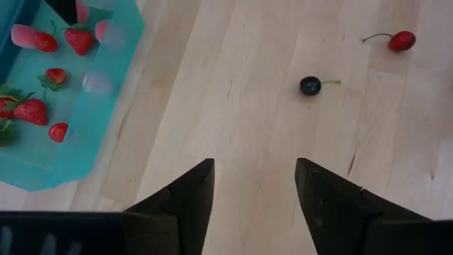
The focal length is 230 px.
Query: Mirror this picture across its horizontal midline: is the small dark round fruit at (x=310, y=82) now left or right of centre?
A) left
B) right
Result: B)
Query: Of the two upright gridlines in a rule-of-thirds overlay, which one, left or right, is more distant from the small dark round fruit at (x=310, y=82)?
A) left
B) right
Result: A)
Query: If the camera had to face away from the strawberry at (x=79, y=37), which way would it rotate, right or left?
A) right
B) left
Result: A)
